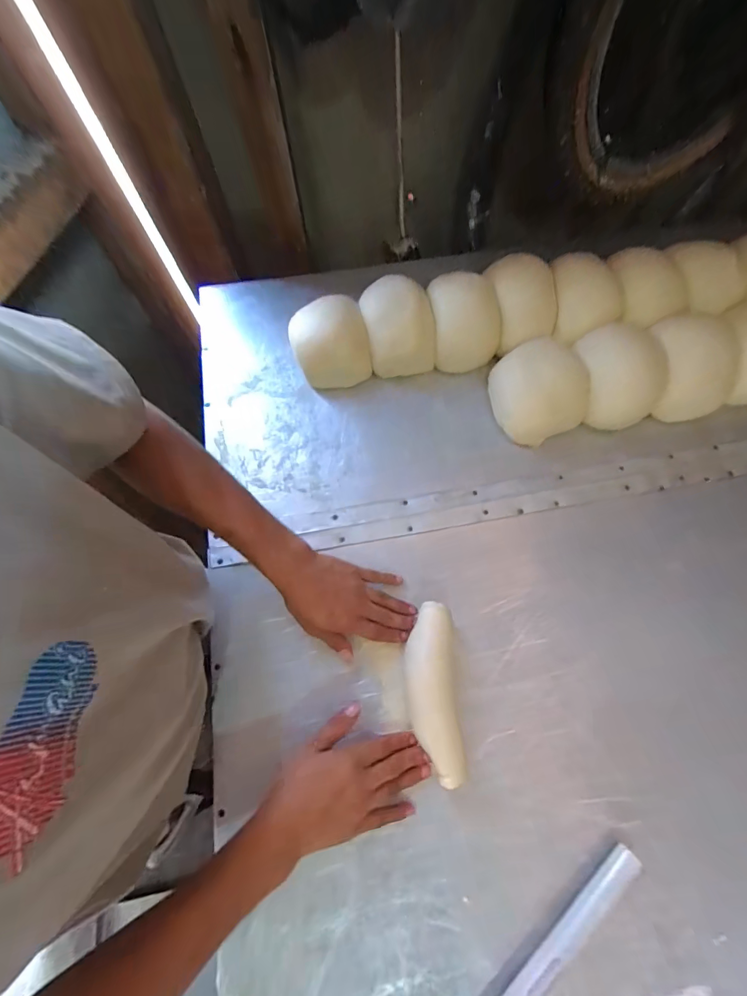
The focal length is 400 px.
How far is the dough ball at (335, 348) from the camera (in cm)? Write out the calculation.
Edges: (331, 294), (331, 390)
Actual span ~ 13.6 cm
Apparent span = 390 - 294 = 96 px
Distance = focal length * actual span / apparent span = 400 * 13.6 / 96 = 56.7 cm
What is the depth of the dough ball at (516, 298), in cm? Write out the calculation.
Edges: (514, 253), (528, 341)
Actual span ~ 12.5 cm
Apparent span = sqrt((528 - 514)**2 + (341 - 253)**2) = 89 px
Distance = focal length * actual span / apparent span = 400 * 12.5 / 89 = 56.2 cm
